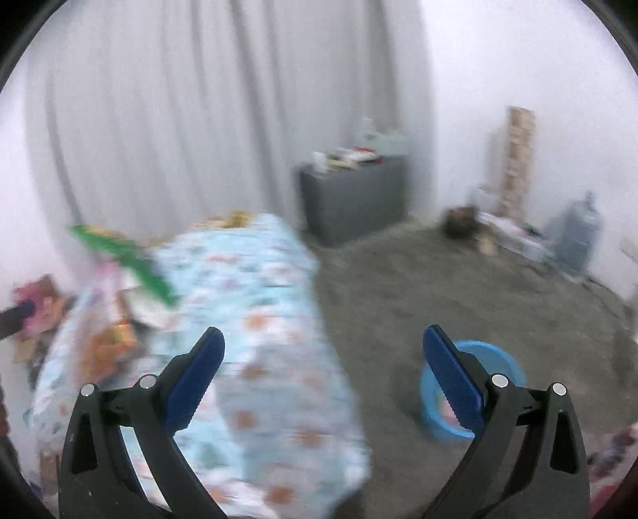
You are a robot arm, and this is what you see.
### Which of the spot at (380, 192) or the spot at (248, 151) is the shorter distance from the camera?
The spot at (248, 151)

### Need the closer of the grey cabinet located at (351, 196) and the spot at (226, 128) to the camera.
The spot at (226, 128)

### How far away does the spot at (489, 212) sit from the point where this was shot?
1214 mm

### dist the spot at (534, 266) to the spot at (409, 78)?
1131 mm

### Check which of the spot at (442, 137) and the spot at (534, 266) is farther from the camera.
The spot at (442, 137)

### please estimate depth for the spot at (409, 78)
909 mm

